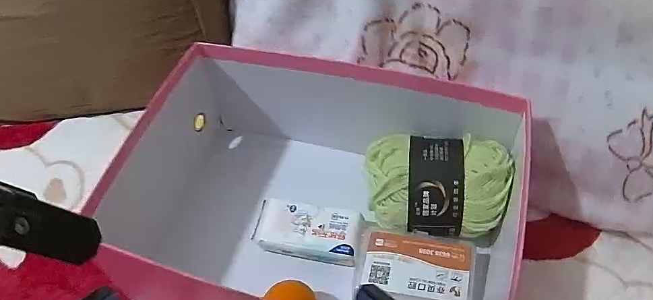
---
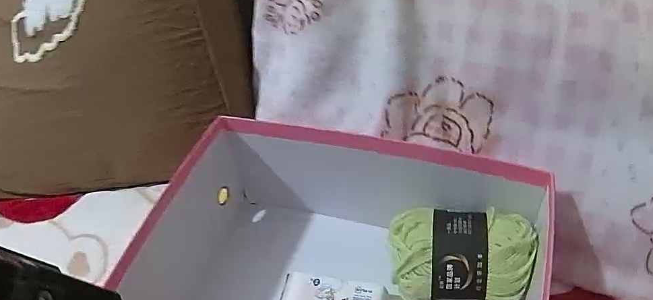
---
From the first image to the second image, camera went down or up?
up

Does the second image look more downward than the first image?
no

